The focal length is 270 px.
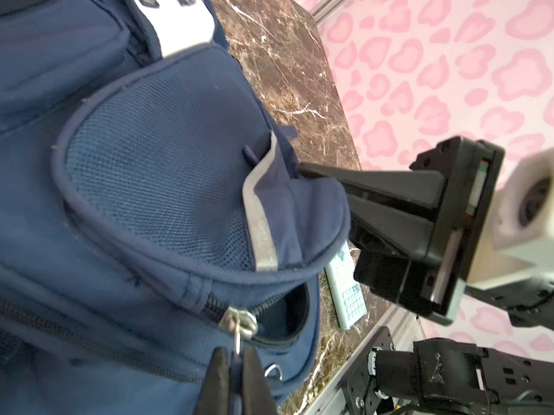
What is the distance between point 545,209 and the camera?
10.9 cm

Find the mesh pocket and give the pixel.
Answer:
(157, 168)

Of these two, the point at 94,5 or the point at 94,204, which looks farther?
the point at 94,5

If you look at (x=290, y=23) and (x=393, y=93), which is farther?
(x=393, y=93)

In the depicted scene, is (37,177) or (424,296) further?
(424,296)

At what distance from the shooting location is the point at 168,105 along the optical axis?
14.2 centimetres

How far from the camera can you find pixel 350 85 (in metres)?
0.80

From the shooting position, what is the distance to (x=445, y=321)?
16.6 cm

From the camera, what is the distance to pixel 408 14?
27.84 inches

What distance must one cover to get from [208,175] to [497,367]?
0.43 meters

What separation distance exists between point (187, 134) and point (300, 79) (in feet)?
1.64

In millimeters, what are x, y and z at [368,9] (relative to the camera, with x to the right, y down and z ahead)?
(229, -480, 751)

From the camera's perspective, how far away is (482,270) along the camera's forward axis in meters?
0.15

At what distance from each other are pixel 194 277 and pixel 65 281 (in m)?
0.05

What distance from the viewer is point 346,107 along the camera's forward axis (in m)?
0.81

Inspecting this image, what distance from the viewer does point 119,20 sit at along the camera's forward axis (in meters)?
0.15

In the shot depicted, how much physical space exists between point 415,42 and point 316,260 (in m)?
0.76

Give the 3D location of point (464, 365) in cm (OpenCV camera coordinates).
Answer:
(23.2, 18.8, 38.7)
